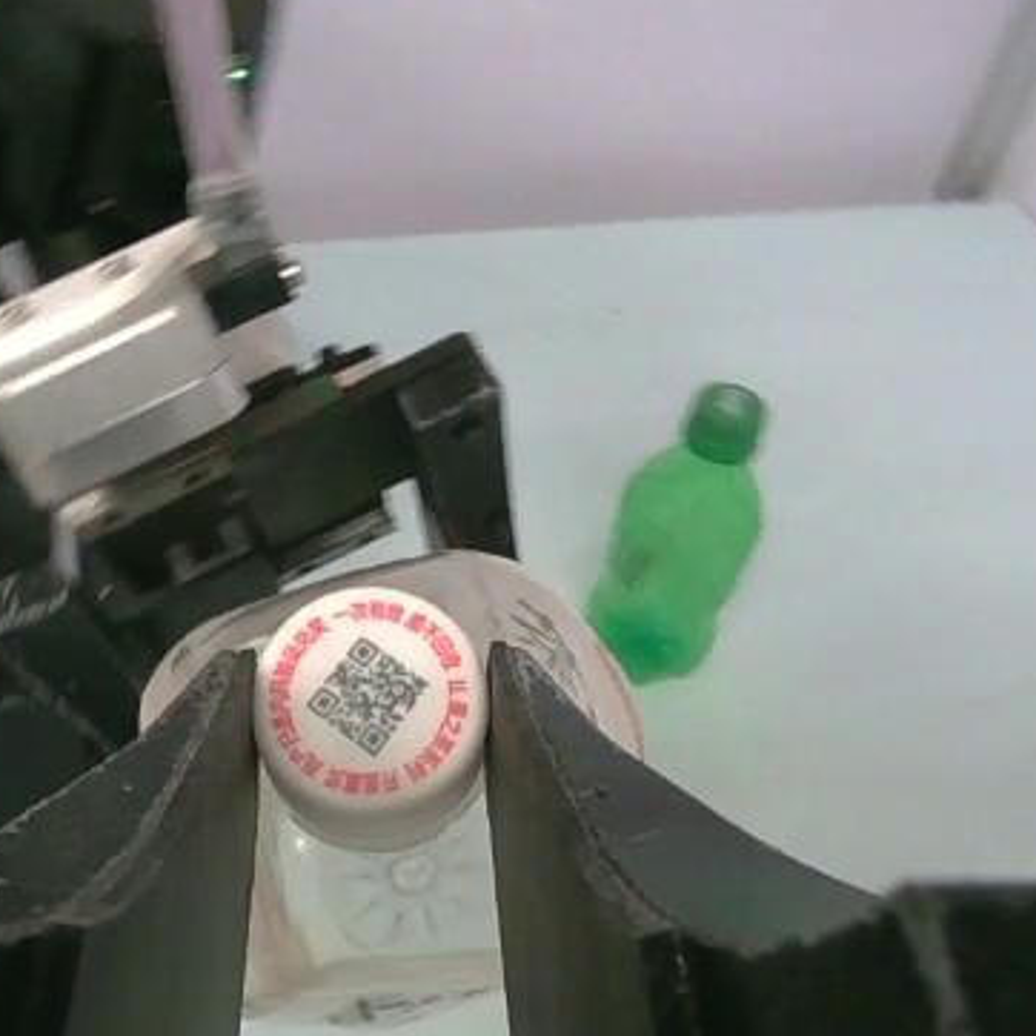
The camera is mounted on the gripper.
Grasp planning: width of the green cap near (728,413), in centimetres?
~2.8 centimetres
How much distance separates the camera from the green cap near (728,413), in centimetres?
~43.7 centimetres
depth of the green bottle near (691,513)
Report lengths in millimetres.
~461 millimetres
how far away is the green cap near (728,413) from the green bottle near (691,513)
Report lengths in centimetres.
~4.6 centimetres
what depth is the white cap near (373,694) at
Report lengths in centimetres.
~13.4 centimetres
